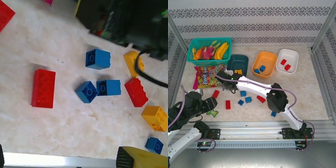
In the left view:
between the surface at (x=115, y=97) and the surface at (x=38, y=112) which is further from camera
The surface at (x=115, y=97)
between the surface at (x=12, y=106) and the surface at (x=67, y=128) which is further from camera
The surface at (x=67, y=128)
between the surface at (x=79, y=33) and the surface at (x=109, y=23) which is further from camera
The surface at (x=79, y=33)
